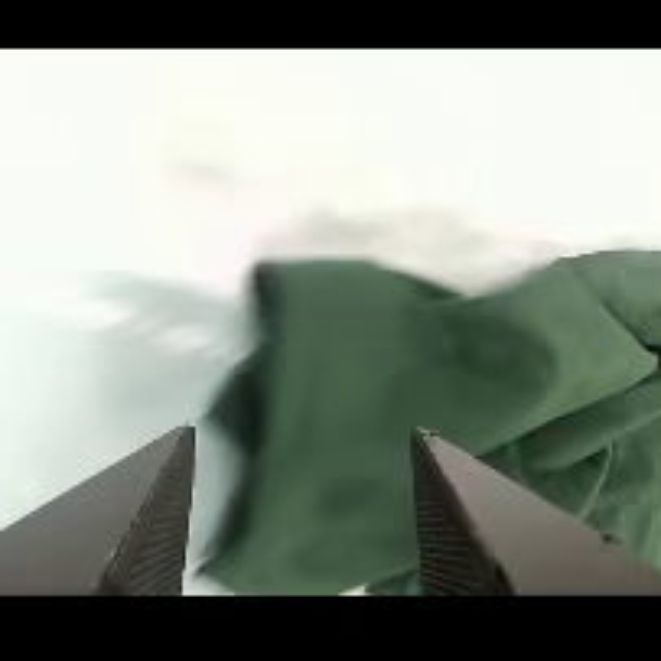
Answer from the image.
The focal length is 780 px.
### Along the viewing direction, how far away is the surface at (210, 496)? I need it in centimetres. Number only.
30.7

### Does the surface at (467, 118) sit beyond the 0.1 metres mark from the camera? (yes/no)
yes

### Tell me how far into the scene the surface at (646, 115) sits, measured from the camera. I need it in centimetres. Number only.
46.0

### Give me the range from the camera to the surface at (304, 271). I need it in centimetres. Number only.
30.9

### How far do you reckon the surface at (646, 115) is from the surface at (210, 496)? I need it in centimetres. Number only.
33.7

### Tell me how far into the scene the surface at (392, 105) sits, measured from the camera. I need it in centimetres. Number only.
32.6

